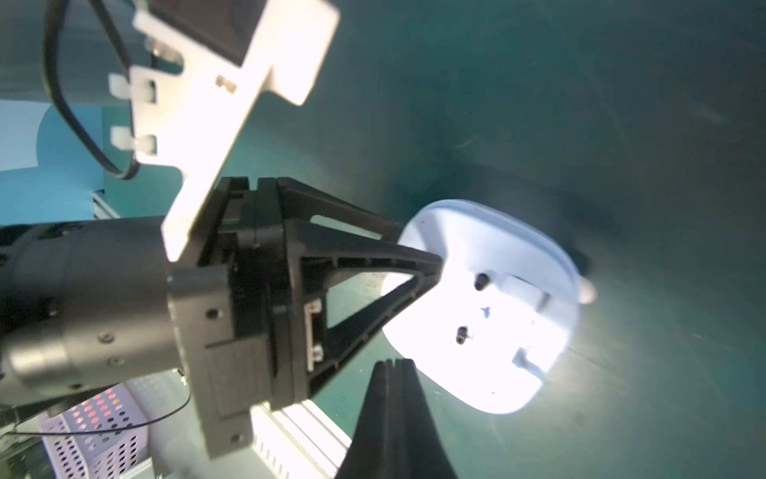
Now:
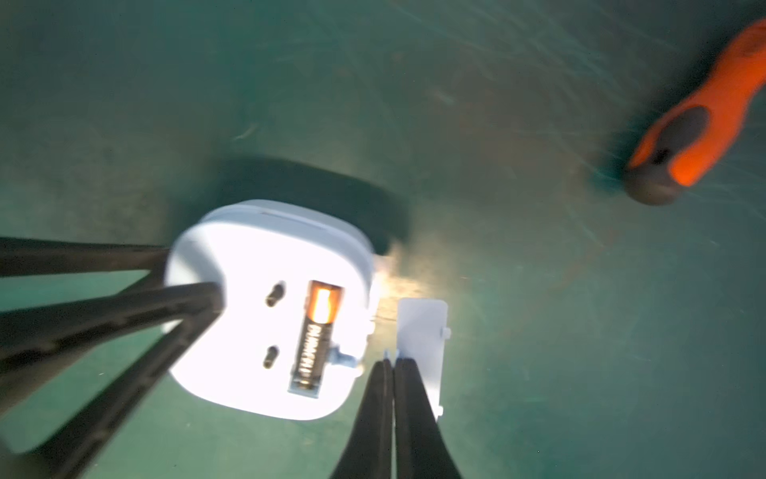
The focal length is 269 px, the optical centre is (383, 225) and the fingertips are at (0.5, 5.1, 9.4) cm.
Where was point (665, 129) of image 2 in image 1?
out of view
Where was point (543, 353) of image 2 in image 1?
out of view
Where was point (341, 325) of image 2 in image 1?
[535, 333]
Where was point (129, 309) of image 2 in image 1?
[399, 254]
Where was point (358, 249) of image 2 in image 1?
[567, 263]
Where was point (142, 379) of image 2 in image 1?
[388, 311]
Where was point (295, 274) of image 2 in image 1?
[505, 268]
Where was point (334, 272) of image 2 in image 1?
[545, 277]
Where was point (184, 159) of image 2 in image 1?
[412, 160]
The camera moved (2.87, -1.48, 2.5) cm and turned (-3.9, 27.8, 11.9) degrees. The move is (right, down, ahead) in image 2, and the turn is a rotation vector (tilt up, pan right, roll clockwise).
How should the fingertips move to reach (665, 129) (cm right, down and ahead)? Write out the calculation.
Same point in image 1: out of view, so can't triangulate
Estimated depth ≈ 12.7 cm
Right of the camera ≈ 13.4 cm
Down from the camera ≈ -4.2 cm
From the fingertips = (right, down, depth) - fingertips = (13.4, -4.2, 12.7) - (0.5, 5.1, 9.4) = (12.9, -9.3, 3.3) cm
Between the fingers? no
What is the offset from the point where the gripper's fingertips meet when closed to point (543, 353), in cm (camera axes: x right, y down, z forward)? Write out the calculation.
Same point in image 1: out of view, so can't triangulate
Estimated depth ≈ 17.0 cm
Right of the camera ≈ 10.2 cm
Down from the camera ≈ 7.6 cm
From the fingertips = (right, down, depth) - fingertips = (10.2, 7.6, 17.0) - (0.5, 5.1, 9.4) = (9.7, 2.5, 7.6) cm
Between the fingers? no
